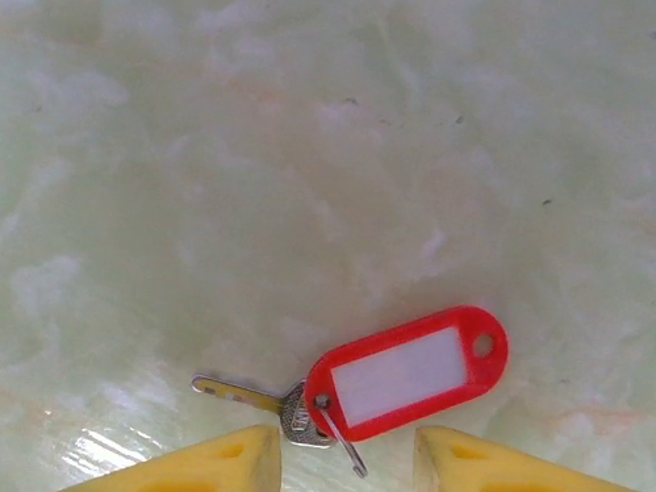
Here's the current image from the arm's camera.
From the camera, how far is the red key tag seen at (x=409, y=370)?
4.7 inches
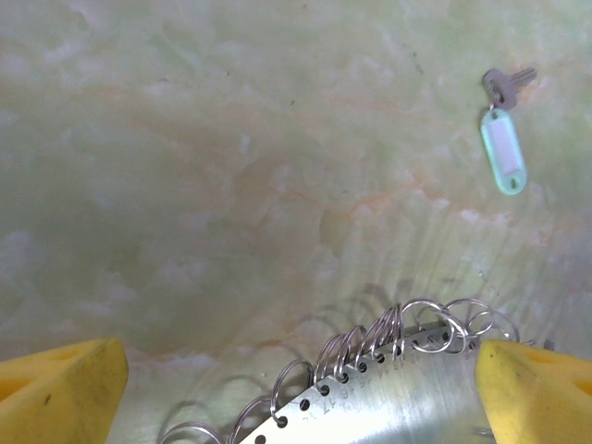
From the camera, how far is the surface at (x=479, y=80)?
8.1 inches
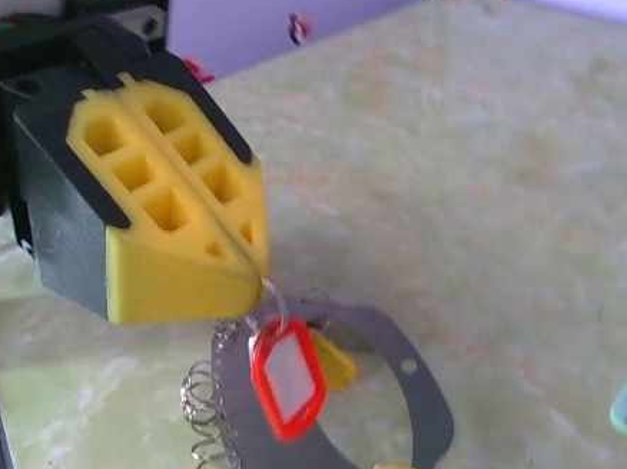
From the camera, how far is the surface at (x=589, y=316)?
13.2 inches
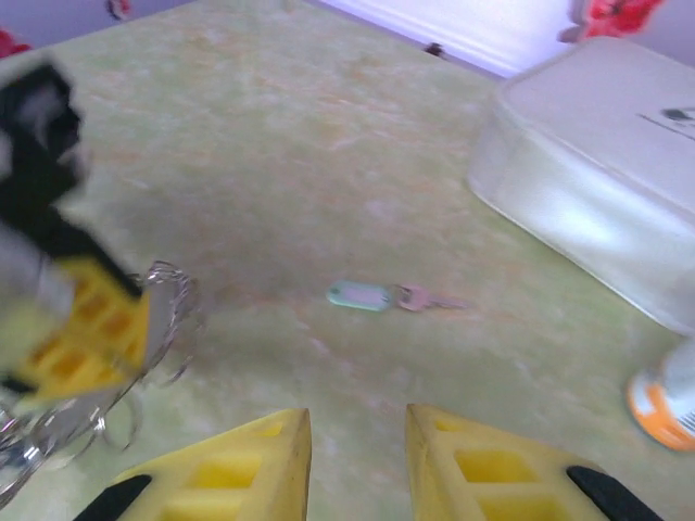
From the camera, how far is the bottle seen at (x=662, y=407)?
10.1 inches
